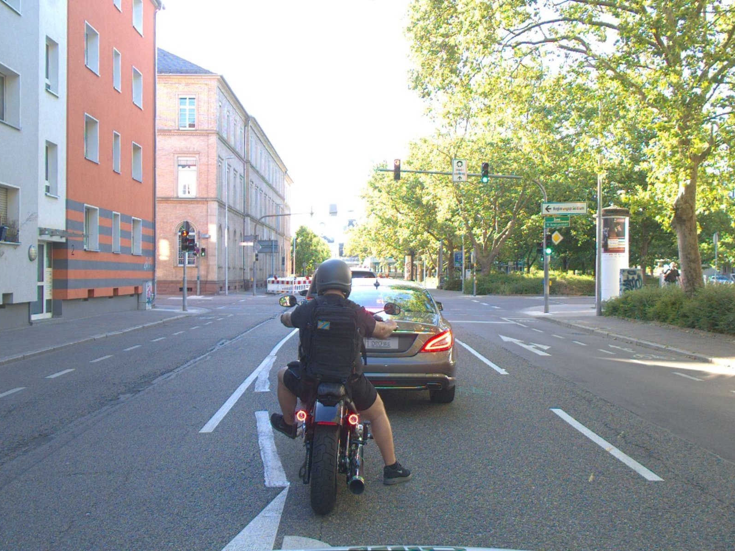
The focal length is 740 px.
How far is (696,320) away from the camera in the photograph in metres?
19.7

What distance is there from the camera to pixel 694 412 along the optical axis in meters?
8.58

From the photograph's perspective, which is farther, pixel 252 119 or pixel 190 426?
pixel 252 119

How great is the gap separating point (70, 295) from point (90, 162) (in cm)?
433

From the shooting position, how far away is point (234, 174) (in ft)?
181

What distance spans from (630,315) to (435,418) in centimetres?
1816

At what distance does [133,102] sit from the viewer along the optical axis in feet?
92.4

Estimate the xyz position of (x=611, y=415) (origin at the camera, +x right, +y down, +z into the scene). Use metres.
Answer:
(2.68, 1.47, 8.17)

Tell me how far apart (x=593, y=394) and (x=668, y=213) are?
1599 centimetres

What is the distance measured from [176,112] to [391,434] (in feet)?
151

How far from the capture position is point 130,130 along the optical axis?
2787cm

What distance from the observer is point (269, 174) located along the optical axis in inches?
3002

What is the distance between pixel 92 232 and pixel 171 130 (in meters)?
25.1

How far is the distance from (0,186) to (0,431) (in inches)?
486

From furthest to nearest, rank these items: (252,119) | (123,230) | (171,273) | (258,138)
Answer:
1. (258,138)
2. (252,119)
3. (171,273)
4. (123,230)

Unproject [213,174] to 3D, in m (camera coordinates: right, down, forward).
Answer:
(-9.96, -6.25, 48.06)

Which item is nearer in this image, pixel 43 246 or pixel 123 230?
pixel 43 246

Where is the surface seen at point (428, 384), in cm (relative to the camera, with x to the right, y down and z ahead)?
(65, 111, 797)

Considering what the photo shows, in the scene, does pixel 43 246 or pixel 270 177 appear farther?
pixel 270 177

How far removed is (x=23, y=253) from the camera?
1886 centimetres

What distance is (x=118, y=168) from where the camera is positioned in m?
26.7

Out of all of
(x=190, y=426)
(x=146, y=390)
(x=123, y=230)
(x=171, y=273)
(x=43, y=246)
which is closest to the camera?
(x=190, y=426)

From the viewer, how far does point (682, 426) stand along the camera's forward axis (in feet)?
25.2
